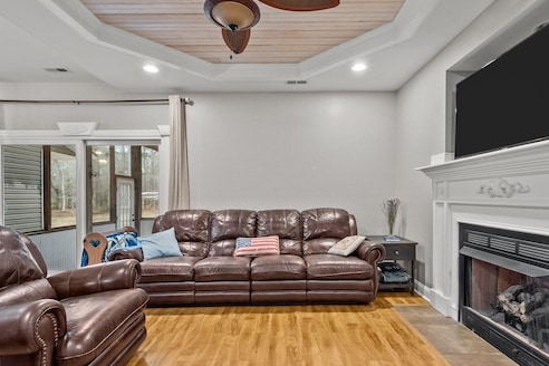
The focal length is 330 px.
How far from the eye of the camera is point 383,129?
4688 millimetres

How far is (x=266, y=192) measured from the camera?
475cm

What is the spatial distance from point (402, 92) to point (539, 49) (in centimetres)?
240

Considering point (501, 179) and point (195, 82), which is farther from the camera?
point (195, 82)

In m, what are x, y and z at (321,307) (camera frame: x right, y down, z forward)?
(0.50, 1.31, 3.41)

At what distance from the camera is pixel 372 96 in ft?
15.5

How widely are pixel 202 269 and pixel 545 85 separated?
128 inches

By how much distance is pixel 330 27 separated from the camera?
323cm

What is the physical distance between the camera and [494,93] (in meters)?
2.53

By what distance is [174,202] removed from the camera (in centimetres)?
452

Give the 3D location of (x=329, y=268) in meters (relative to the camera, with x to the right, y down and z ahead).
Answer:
(0.59, 0.91, 3.44)

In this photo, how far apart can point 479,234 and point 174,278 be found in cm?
293

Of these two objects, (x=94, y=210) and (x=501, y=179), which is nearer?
(x=501, y=179)

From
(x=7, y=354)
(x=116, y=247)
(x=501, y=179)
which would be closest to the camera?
(x=7, y=354)

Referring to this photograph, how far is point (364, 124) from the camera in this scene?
471 cm

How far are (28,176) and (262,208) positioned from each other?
11.3 feet

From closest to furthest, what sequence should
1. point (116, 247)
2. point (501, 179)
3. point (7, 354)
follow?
1. point (7, 354)
2. point (501, 179)
3. point (116, 247)

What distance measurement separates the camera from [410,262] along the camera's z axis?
4219 millimetres

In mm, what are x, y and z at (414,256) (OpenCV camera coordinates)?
(1638, 857, 3770)

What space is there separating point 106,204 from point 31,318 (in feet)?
12.1

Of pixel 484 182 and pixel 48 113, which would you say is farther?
pixel 48 113

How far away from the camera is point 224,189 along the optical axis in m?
4.76

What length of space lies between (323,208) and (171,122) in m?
2.38
